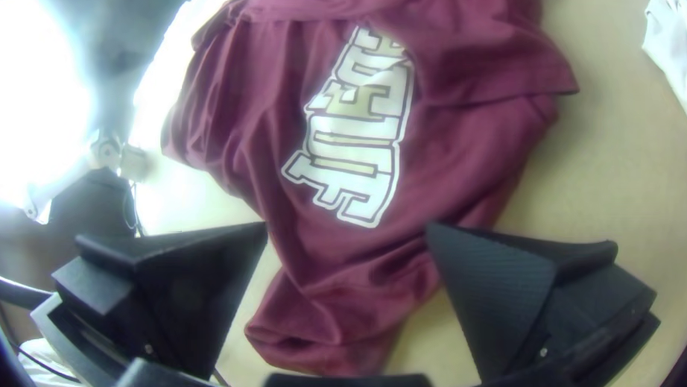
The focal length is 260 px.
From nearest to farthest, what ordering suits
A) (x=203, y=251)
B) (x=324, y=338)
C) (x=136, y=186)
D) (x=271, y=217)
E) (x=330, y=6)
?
1. (x=203, y=251)
2. (x=324, y=338)
3. (x=271, y=217)
4. (x=330, y=6)
5. (x=136, y=186)

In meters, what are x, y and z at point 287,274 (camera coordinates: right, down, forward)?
(-0.040, 0.059, 0.176)

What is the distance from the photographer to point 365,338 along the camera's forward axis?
0.146 meters

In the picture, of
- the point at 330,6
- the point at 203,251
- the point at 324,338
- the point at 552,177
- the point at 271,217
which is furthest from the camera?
the point at 330,6

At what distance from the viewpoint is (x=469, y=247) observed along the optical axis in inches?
2.85

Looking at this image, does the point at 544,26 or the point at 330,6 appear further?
the point at 330,6

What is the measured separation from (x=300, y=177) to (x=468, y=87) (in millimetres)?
136

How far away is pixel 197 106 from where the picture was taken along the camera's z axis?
321 mm

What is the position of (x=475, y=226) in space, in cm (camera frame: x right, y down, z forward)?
(7.4, 2.0, 13.1)

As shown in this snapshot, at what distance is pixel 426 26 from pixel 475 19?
3.7 cm

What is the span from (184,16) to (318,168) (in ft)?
3.643

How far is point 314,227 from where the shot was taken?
17.9 centimetres

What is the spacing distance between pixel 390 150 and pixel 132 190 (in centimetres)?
60.2

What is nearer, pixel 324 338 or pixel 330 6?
pixel 324 338

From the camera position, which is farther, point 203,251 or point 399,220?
point 399,220

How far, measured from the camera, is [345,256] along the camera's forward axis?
0.164m

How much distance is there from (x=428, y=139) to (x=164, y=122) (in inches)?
17.02

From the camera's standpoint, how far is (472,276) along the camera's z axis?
0.070 meters

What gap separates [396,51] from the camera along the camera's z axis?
7.33 inches

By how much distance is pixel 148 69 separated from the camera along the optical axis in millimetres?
711

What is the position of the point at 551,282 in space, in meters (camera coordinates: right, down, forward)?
(0.042, 0.020, 0.038)

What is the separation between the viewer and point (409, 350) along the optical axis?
0.148 m

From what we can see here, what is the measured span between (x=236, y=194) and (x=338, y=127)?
110 mm
